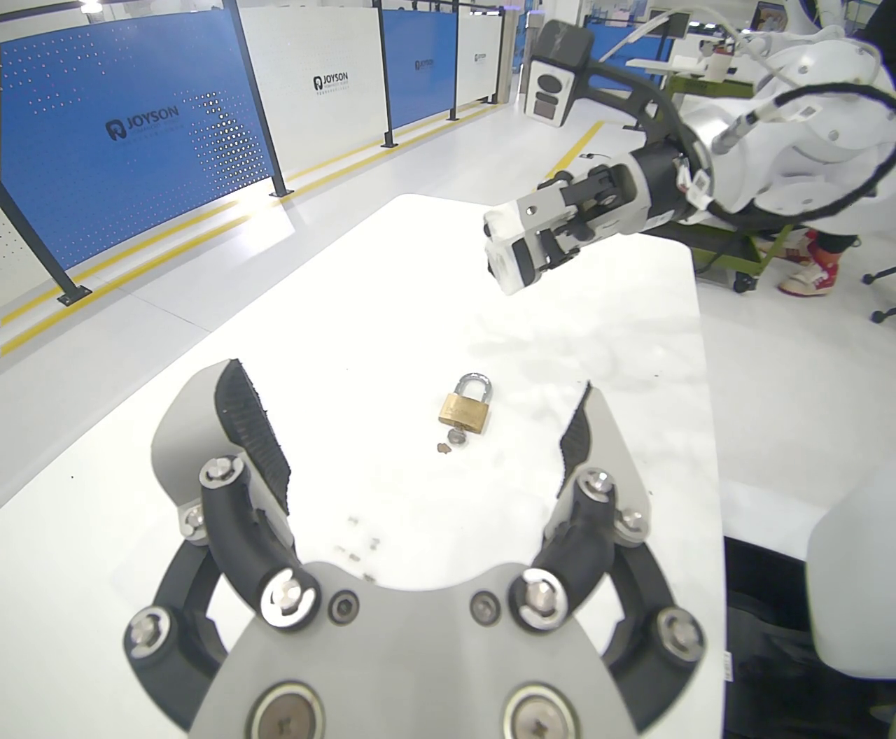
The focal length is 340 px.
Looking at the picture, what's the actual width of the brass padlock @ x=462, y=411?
about 0.040 m
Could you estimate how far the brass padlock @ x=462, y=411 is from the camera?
about 0.336 m
